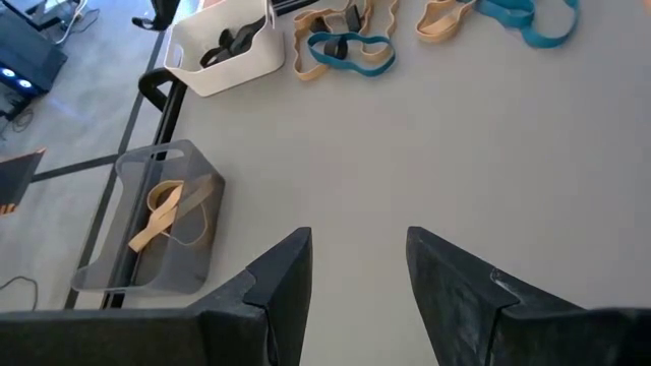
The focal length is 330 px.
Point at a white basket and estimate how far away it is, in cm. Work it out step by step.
Location: (238, 75)
Edges: (166, 67), (274, 25)
Size in pixels = √((274 - 166)² + (67 - 25)²) = 116 px
Real size ≈ 20.3 cm
Distance from the camera = focal length · real size / size in pixels = 330 · 20.3 / 116 = 57.8 cm
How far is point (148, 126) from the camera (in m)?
2.070
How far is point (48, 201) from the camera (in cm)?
207.1
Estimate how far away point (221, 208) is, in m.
0.469
